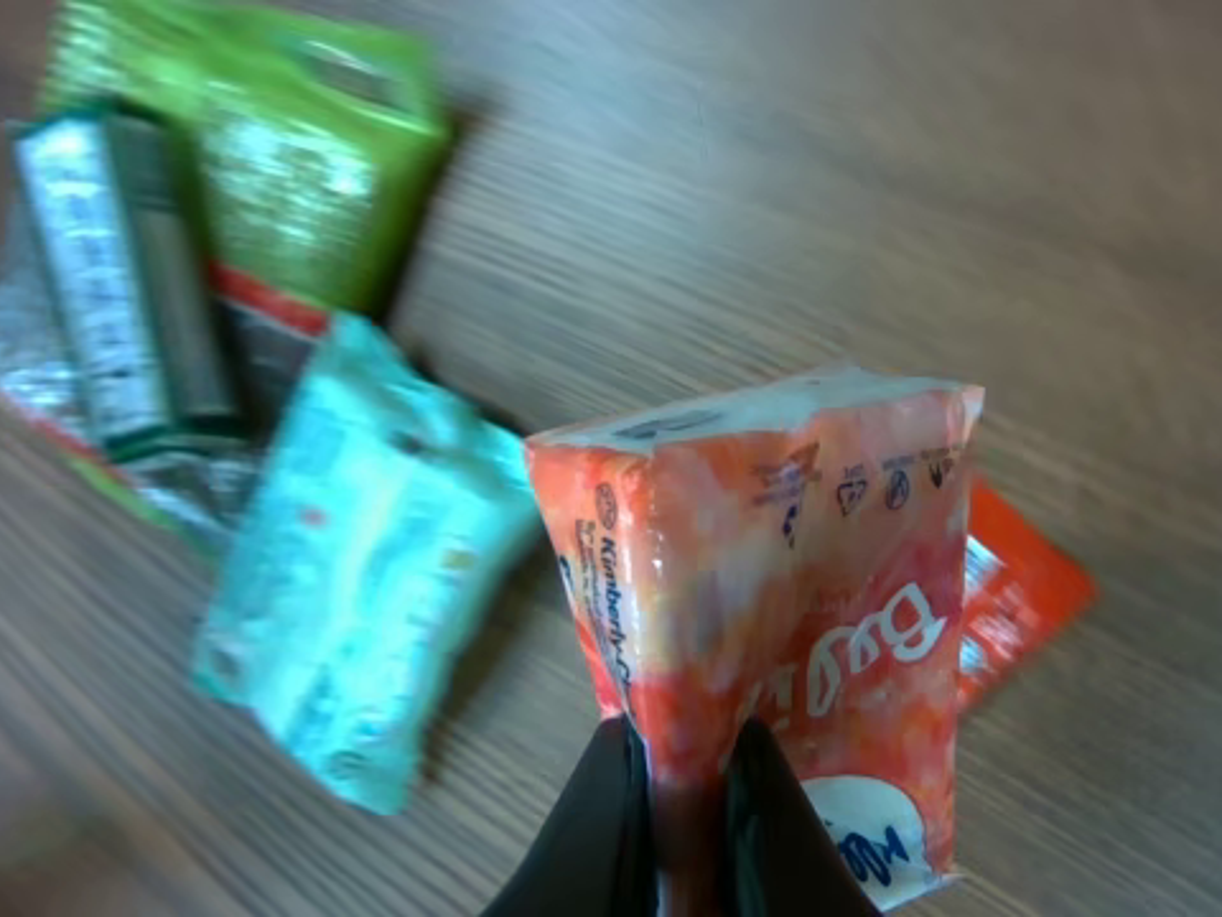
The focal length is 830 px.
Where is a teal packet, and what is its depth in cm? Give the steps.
Location: (388, 526)
Edges: (279, 742), (448, 394)
Span in pixels = sqrt((448 - 279)^2 + (742 - 394)^2) = 387 px
True span ≈ 10.7 cm
Distance from the camera = focal length * true span / span in pixels = 830 * 10.7 / 387 = 22.9 cm
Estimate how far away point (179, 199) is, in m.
0.23
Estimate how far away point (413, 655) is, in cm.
21.0
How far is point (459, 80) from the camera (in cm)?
22.5
